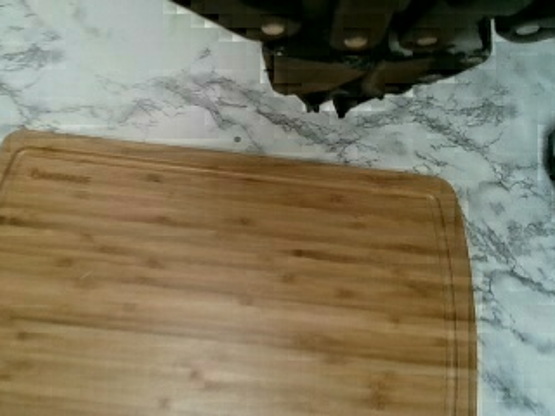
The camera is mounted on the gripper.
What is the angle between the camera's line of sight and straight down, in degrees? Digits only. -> 19
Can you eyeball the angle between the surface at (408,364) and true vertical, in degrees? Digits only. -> 89
